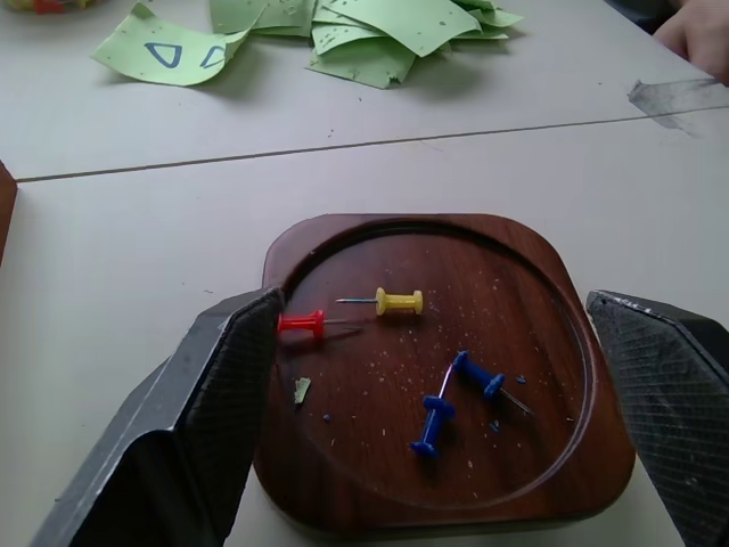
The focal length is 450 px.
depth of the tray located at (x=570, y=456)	4.6 in
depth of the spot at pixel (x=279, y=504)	4.0 in
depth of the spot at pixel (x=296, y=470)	4.3 in
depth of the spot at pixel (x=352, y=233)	6.2 in
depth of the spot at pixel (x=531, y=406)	5.0 in
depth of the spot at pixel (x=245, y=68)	9.4 in
